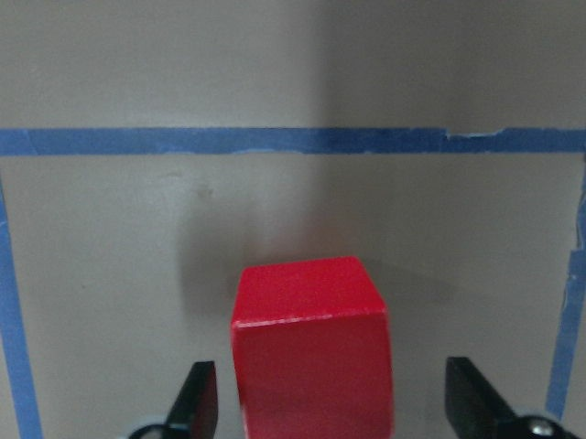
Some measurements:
<question>Estimate depth: the spot at (331,262). Round it.</question>
<answer>Depth: 17 centimetres.</answer>
<question>How far into the scene is the spot at (307,108), counting from the camera? Round it.</question>
<answer>16 centimetres or so.</answer>
<question>How far into the scene is the spot at (6,92), counting from the camera? Round it.</question>
<answer>Somewhere near 15 centimetres.</answer>
